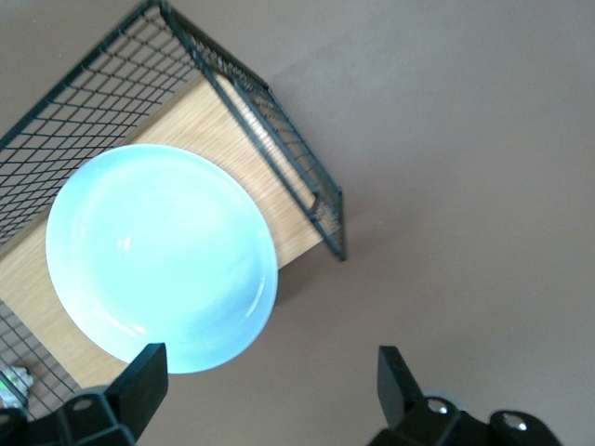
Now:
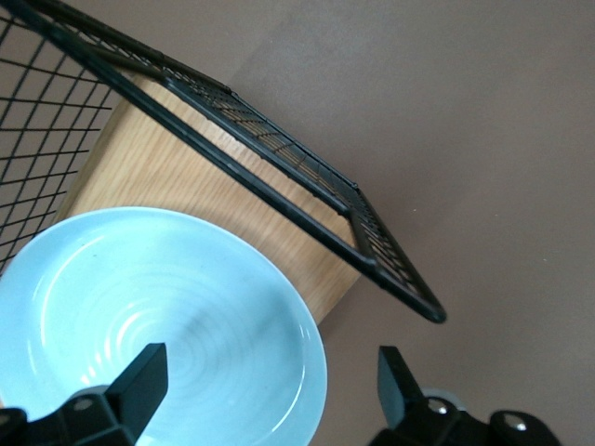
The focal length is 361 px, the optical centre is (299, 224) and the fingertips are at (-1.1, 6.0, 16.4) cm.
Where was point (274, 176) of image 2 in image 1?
[281, 158]
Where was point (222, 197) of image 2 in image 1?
[241, 162]
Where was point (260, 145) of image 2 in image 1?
[277, 136]
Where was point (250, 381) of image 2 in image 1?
[219, 295]
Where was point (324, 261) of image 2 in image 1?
[296, 226]
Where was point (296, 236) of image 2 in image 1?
[282, 203]
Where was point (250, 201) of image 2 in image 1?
[259, 170]
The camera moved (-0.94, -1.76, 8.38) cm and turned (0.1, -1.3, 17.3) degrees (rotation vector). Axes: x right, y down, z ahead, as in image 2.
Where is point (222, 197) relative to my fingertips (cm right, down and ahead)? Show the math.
Same point in image 1: (241, 162)
Lens distortion: small
Without the rotation = (241, 162) rotated by (-0.1, 1.3, -17.3) degrees = (234, 182)
Parallax in y = 182 - 197 = -15 px
Pixels from centre = 182 - 224 = -42 px
Depth = (focal length * move down - pixels from centre * move ahead) / parallax = (361 * (-1.76) - (-42) * 8.38) / (-15) = (-635.36 - (-351.96)) / (-15) = -283.4 / (-15) = 18.9 cm
Right of the camera = (x - centre x) * depth / focal length = (222 - 299) * 18.9 / 361 = -4.0 cm
Down from the camera = (y - centre y) * depth / focal length = (197 - 224) * 18.9 / 361 = -1.4 cm
Offset = (right, down, depth) - fingertips = (-4.0, -1.4, 18.9) - (-1.1, 6.0, 16.4) = (-2.9, -7.4, 2.5) cm
Would the fingertips close on that exact spot? no
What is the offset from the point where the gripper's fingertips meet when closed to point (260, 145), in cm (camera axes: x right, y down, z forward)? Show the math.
Same point in image 1: (277, 136)
Lens distortion: small
Without the rotation = (277, 136) rotated by (-0.1, 1.3, -17.3) degrees = (260, 146)
Parallax in y = 146 - 145 = 1 px, too small to triangulate
Depth ≈ 14.4 cm
Right of the camera = (x - centre x) * depth / focal length = (260 - 299) * 14.4 / 361 = -1.6 cm
Down from the camera = (y - centre y) * depth / focal length = (145 - 224) * 14.4 / 361 = -3.2 cm
Offset = (right, down, depth) - fingertips = (-1.6, -3.2, 14.4) - (-1.1, 6.0, 16.4) = (-0.5, -9.2, -2.0) cm
Would the fingertips close on that exact spot? no
